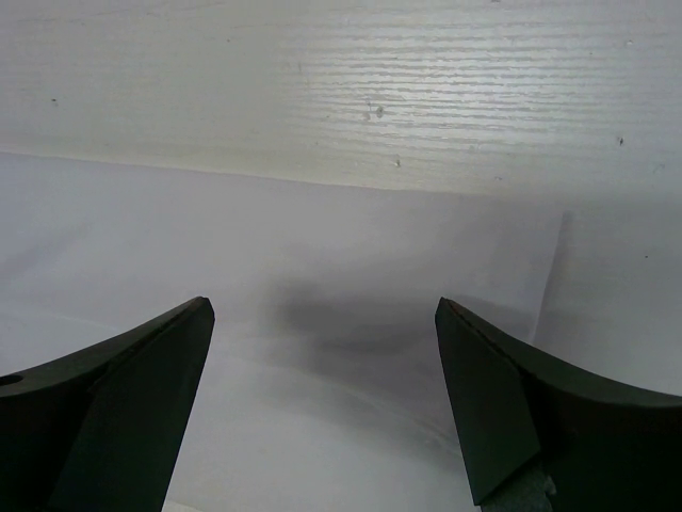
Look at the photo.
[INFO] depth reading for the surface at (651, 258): 0.153 m
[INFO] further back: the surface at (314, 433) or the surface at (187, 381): The surface at (314, 433)
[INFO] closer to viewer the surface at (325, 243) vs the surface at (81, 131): The surface at (325, 243)
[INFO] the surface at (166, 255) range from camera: 0.228 m
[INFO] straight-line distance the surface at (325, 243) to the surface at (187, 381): 0.091 m
